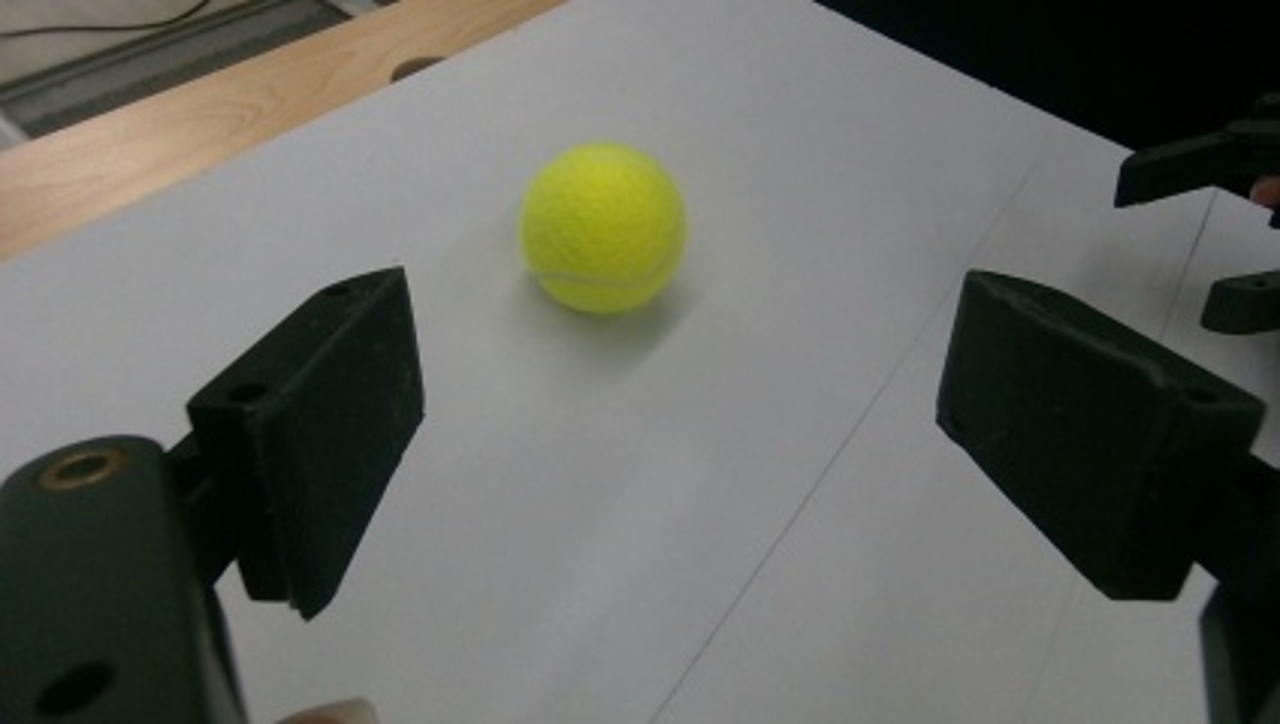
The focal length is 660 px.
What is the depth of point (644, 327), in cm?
27.8
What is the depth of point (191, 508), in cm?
6.5
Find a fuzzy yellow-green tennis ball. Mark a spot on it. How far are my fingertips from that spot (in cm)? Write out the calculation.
Where the fingertips would meet: pixel (668, 333), depth ~ 10.8 cm
Fuzzy yellow-green tennis ball: pixel (602, 218), depth ~ 23.3 cm
Ahead = object depth - fingertip depth = 23.3 - 10.8 = 12.5 cm
Right of the fingertips ~ -1.8 cm
Down from the fingertips ~ -4.6 cm
Straight-line distance = sqrt(ahead**2 + right**2 + down**2) = sqrt(12.5**2 + (-1.8)**2 + (-4.6)**2) = 13.4 cm
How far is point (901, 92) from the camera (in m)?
0.422
